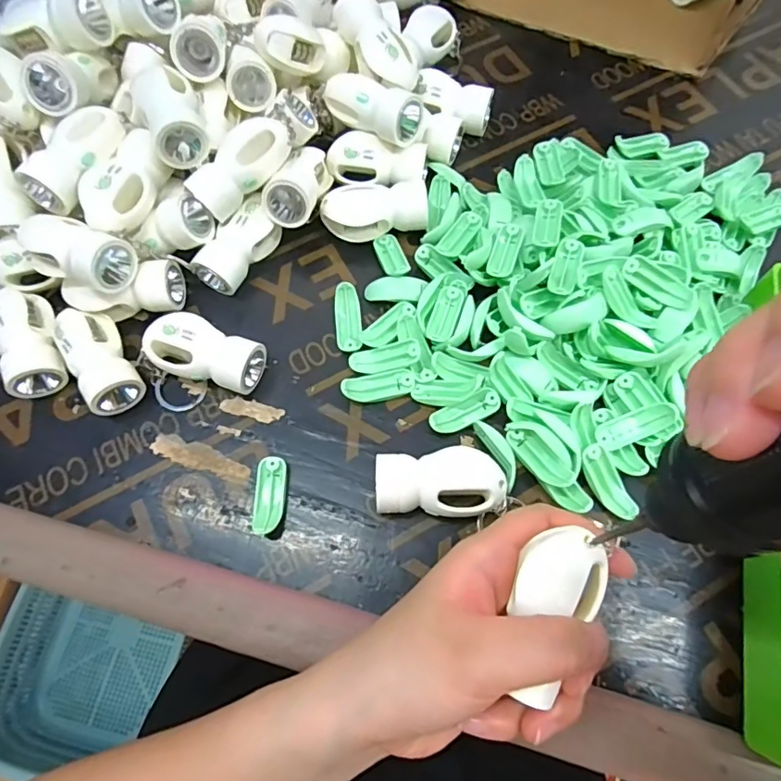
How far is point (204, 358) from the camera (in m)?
0.283
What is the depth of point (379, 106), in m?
0.314
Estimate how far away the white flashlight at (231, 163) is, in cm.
30.5
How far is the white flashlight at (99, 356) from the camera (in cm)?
29.2
